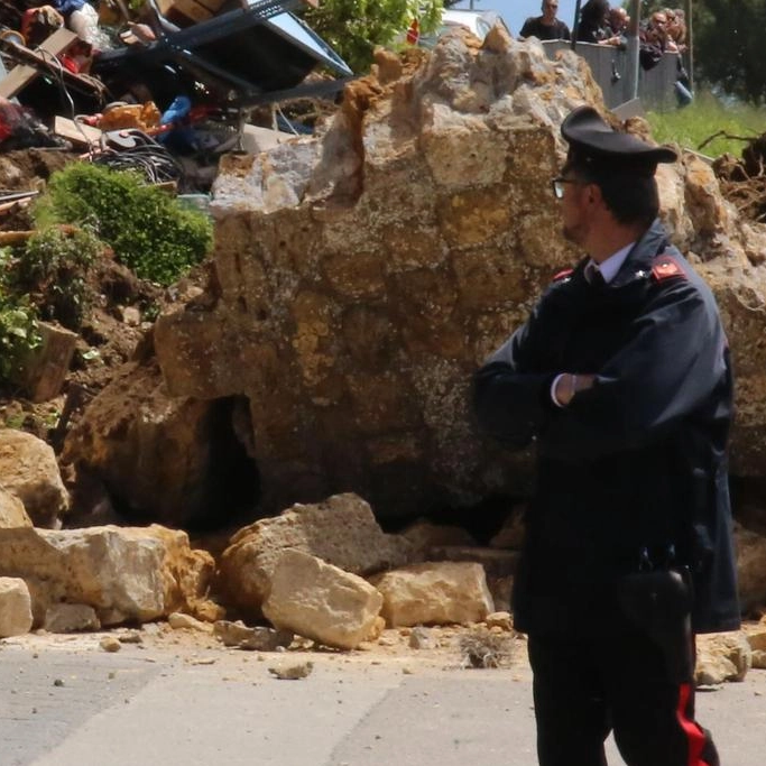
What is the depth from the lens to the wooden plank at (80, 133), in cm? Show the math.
Opposite edges: (53, 125), (101, 140)
True span parallel to the image plane ≈ 42.7 cm
Apparent span = √((101 − 53)² + (140 − 125)²) = 50 px
Focal length ≈ 3660 px
Distance = focal length × true span ÷ apparent span = 3660 × 42.7 ÷ 50 = 3125.6 cm
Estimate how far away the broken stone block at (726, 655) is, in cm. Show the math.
Opposite edges: (696, 658), (751, 658)
True span parallel to the image plane ≈ 18.8 cm
Apparent span = 751 − 696 = 55 px
Distance = focal length × true span ÷ apparent span = 3660 × 18.8 ÷ 55 = 1251.1 cm
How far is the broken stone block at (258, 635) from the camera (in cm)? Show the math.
Opposite edges: (213, 630), (290, 644)
True span parallel to the image plane ≈ 29.6 cm
Apparent span = √((290 − 213)² + (644 − 630)²) = 78 px
Distance = focal length × true span ÷ apparent span = 3660 × 29.6 ÷ 78 = 1388.9 cm
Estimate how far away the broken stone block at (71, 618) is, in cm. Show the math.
Opposite edges: (41, 623), (101, 623)
True span parallel to the image plane ≈ 23.0 cm
Apparent span = 101 − 41 = 60 px
Distance = focal length × true span ÷ apparent span = 3660 × 23.0 ÷ 60 = 1403.0 cm
